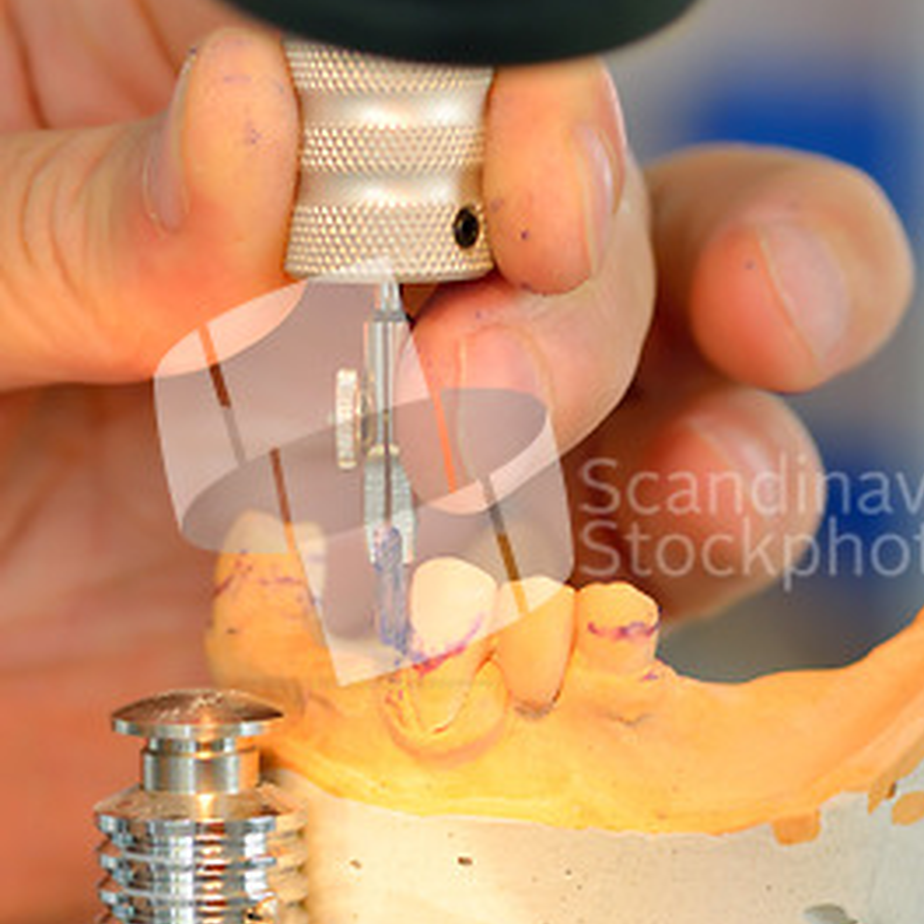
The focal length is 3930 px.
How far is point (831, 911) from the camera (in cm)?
30.3
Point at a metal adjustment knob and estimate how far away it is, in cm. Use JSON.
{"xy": [201, 918], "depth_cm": 28.7}
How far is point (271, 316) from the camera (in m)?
0.308
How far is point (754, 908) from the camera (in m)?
0.300
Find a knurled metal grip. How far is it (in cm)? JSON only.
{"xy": [386, 169], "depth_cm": 28.4}
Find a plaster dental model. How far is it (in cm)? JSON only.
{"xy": [607, 789], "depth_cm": 29.7}
